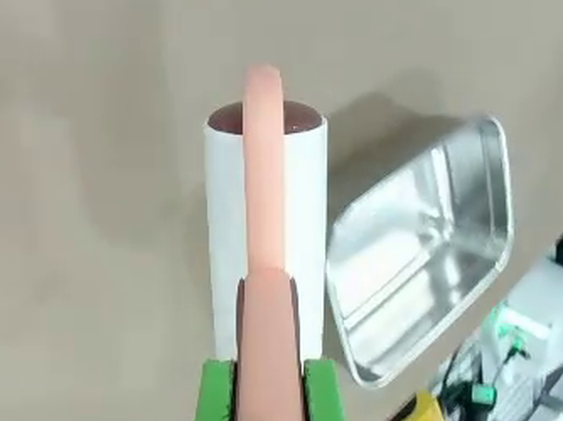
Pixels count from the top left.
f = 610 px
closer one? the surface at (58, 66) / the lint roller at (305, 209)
the lint roller at (305, 209)
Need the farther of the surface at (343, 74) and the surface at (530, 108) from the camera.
the surface at (530, 108)
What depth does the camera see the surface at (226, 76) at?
32.3 cm
